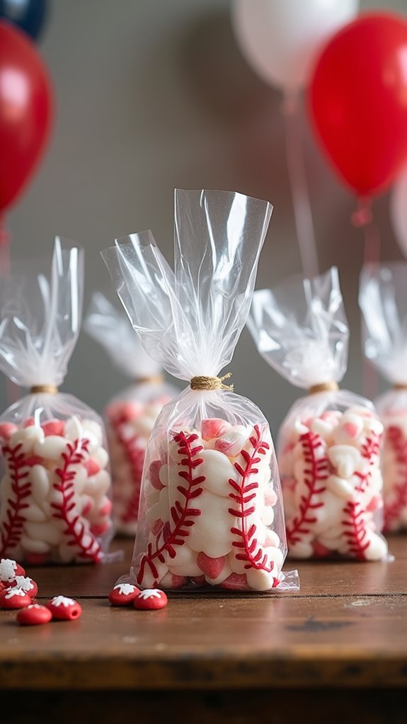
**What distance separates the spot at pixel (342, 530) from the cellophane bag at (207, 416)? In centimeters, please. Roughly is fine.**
12

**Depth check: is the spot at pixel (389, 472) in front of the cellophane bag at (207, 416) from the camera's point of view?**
No.

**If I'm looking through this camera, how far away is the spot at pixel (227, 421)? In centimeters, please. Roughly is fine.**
62

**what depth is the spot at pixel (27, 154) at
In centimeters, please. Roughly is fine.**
87

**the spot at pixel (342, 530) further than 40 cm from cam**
Yes.

